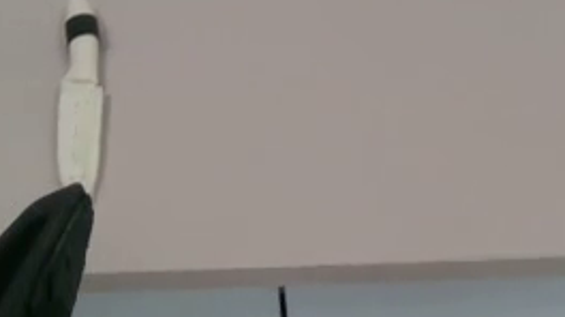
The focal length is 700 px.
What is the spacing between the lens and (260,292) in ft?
1.303

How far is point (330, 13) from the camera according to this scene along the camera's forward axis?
50.1 centimetres

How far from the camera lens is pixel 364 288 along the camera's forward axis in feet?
1.277

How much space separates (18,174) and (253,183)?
0.137 metres

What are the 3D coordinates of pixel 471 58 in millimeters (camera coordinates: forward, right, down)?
(461, 124, -64)

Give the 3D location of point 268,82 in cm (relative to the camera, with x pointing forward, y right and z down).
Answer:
(45.5, -0.8, -4.8)

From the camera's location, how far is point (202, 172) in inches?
16.05

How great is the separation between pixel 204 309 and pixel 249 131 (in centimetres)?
10.9

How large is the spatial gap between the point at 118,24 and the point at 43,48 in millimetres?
53

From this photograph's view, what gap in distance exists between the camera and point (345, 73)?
45.6 centimetres

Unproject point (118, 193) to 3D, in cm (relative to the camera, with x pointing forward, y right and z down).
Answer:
(39.9, -9.1, 2.1)

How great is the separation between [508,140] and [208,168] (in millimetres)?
176

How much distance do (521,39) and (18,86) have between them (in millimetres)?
330

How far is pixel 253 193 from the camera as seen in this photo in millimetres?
395

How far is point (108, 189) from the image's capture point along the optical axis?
1.317ft

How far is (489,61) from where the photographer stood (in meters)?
0.459

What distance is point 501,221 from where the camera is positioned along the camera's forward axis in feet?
1.219

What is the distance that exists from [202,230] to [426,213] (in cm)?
12.2
